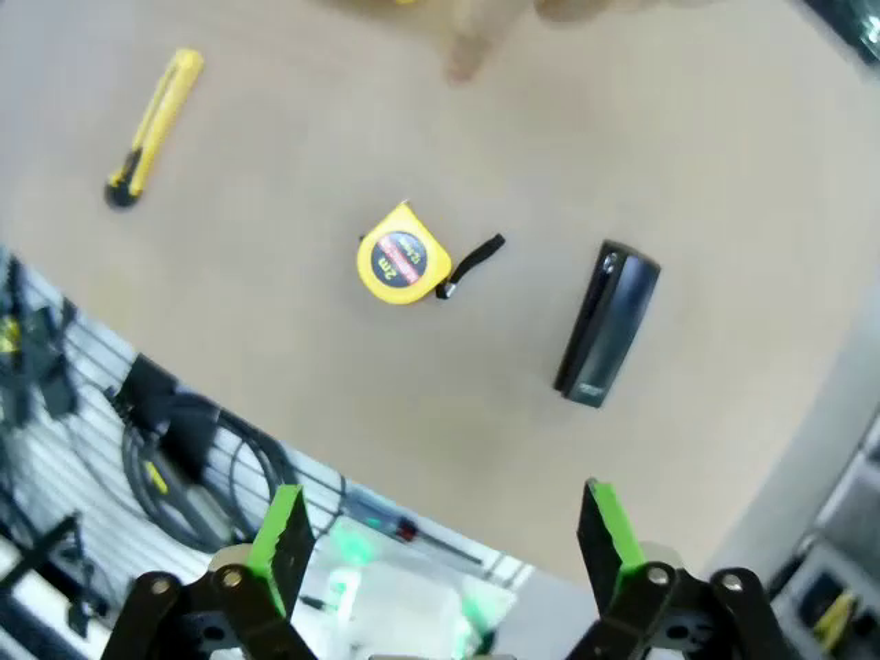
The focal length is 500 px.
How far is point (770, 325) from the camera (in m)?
0.36
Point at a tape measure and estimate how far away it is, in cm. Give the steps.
Pixel: (404, 264)
Edge pixels: (389, 215), (456, 284)
Apparent span = √((456 − 389)² + (284 − 215)²) = 96 px
True span ≈ 6.9 cm
Distance from the camera = focal length × true span ÷ apparent span = 500 × 6.9 ÷ 96 = 35.9 cm
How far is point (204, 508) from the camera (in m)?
0.51
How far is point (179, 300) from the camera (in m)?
0.37
